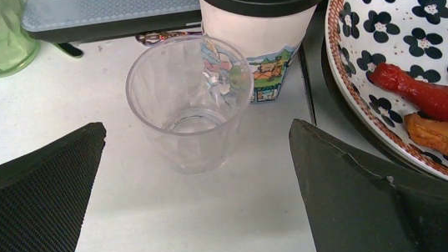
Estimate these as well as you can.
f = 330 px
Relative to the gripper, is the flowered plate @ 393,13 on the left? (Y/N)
N

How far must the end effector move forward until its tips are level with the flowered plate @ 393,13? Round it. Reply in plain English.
In the pointing direction, the distance still to close between the jaws and the flowered plate @ 393,13 is 0.13 m.

